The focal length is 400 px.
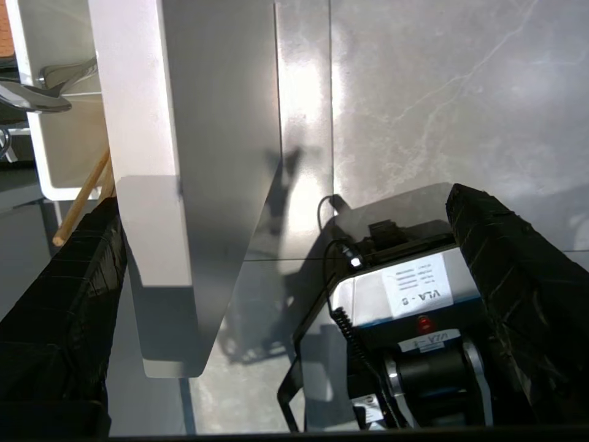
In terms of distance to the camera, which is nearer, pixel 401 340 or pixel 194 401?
pixel 401 340

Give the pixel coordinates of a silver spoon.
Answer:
(28,97)

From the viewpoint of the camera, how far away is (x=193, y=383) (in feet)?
3.402

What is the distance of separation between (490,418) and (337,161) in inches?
21.42

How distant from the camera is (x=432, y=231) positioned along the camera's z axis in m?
0.869

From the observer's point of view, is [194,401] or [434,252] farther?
[194,401]

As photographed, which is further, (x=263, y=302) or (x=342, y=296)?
(x=263, y=302)

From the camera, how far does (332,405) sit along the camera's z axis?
0.743 m

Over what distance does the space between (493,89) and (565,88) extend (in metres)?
0.140

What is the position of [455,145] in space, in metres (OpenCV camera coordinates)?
(0.320, -0.150, 0.832)

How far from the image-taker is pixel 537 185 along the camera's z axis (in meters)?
0.885

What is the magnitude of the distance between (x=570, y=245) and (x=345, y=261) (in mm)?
557

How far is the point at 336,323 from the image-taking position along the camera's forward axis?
68.6 centimetres

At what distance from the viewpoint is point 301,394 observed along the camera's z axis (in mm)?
777

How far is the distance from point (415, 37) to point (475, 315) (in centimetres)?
51.2

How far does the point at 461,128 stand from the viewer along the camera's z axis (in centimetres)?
82.2

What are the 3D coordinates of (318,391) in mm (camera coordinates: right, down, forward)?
(42, 316, 739)

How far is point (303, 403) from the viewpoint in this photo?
2.556 ft
